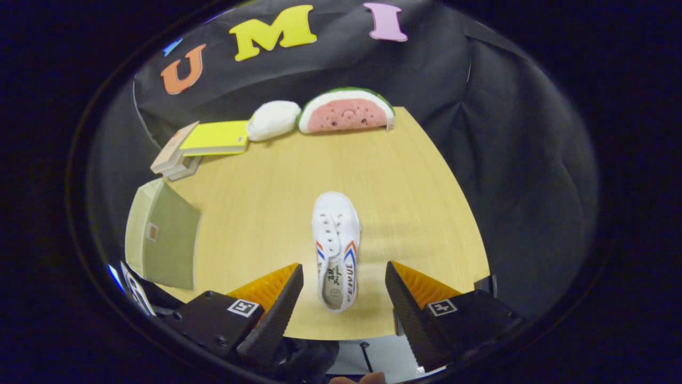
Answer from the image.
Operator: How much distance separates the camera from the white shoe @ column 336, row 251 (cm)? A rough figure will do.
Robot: 23 centimetres
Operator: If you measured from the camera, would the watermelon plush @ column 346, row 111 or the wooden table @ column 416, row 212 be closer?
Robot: The wooden table
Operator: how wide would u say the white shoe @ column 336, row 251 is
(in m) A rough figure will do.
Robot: 0.06 metres
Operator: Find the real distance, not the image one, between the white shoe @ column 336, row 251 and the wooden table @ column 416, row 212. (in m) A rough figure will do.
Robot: 0.17 metres
